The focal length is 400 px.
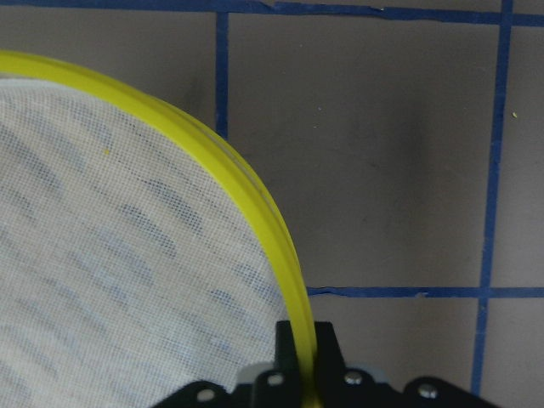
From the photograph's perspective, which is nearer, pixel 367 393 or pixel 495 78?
pixel 367 393

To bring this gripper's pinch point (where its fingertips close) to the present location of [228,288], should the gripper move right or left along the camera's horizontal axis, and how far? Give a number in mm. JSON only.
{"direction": "left", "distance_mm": 31}

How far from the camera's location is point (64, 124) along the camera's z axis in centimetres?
15.4

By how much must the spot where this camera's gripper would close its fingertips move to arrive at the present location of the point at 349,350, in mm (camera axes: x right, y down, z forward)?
(58, 76, 201)

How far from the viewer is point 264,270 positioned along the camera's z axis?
0.159 meters

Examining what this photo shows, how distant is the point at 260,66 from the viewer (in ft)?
1.054

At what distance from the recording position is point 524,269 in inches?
14.07

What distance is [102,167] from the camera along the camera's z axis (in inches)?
6.27

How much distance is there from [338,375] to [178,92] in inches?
10.51

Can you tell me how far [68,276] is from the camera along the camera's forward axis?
0.566ft

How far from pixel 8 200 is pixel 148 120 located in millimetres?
83

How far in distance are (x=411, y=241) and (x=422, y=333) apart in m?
0.088

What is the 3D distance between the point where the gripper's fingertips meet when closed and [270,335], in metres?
0.014

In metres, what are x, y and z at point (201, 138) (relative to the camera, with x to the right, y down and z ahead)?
(-0.024, -0.022, 0.132)

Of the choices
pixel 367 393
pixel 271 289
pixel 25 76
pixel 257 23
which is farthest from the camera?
pixel 257 23

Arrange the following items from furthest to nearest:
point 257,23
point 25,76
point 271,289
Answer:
point 257,23 → point 271,289 → point 25,76

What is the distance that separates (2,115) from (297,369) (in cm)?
14.5

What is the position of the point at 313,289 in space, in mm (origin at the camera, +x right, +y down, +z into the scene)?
(35, 76, 351)

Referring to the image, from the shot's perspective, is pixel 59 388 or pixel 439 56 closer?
pixel 59 388

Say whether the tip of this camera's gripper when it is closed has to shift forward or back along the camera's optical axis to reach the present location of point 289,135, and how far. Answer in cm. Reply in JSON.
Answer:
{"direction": "forward", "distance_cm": 17.0}

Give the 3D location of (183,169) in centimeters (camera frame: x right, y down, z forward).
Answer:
(-3.6, -1.4, 15.6)

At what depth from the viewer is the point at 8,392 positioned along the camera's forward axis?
0.175 m

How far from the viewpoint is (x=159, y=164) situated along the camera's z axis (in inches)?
6.16

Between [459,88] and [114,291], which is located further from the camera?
[459,88]

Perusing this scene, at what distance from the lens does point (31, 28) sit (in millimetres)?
309

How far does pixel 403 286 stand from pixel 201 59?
26.1 cm

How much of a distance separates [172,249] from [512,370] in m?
0.365
